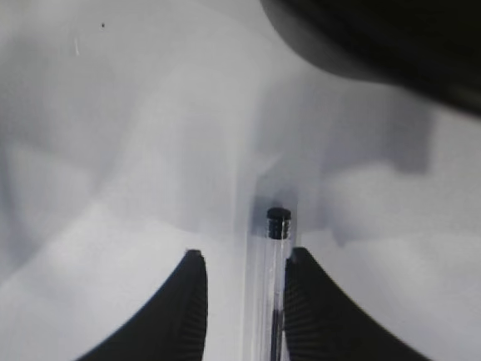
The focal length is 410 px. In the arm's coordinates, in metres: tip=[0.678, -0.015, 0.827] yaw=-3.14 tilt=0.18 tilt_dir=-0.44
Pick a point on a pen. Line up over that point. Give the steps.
Pen: at (269, 300)
Spot straight below the gripper: (252, 222)
Error right in the picture ≈ 0.006 m
Error up in the picture ≈ -0.031 m
Picture right, in the arm's axes = (cos(yaw), sin(yaw)) = (cos(-3.14), sin(-3.14)) = (-1.000, -0.002)
Picture up, in the arm's axes = (-sin(yaw), cos(yaw)) = (0.002, -1.000)
Move = error right × picture right + error up × picture up = 0.006 × (-1.000, -0.002) + (-0.031) × (0.002, -1.000) = (-0.006, 0.031) m
Target = tip + move = (0.678, -0.015) + (-0.006, 0.031) = (0.672, 0.016) m
Length of the move = √((-0.006)² + 0.031²) = 0.032 m
Lined up to begin with (within 0.02 m)? 0.032 ≥ 0.02, so no
